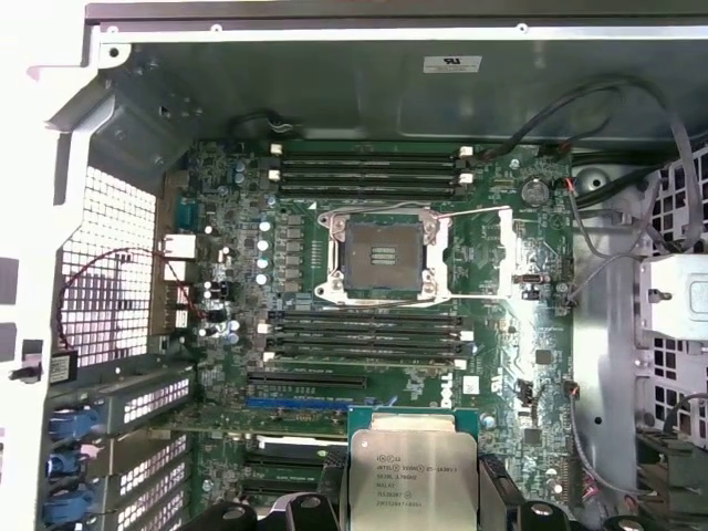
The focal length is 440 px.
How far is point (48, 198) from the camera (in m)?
0.211
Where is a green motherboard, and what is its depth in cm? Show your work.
Location: (377, 273)
Endpoints: (187, 327), (571, 323)
Size in pixels = √((571 − 187)² + (327 − 323)²) = 384 px
Physical size ≈ 28.7 cm
Distance from the camera = focal length × physical size ÷ size in pixels = 440 × 28.7 ÷ 384 = 32.9 cm
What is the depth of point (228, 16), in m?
0.197
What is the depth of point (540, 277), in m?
0.319
